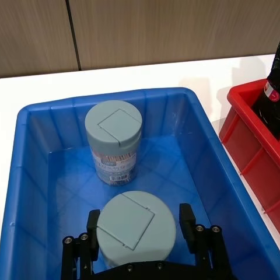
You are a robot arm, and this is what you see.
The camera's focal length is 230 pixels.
viewer distance to the point at <116, 43>	36 cm
the blue box @ <33, 193> to the point at <132, 120> straight line	10 cm
range delta the point at <94, 71> minus the blue box @ <33, 193>	18 cm
real distance the point at <9, 10> to the point at <116, 43>	15 cm
range offset the point at <132, 120> behind the point at <116, 241>	4 cm
est. distance the point at <240, 130> to the point at <94, 71>	24 cm
camera-to-point at <9, 10> distance	29 cm
range to the point at <179, 132>	28 cm
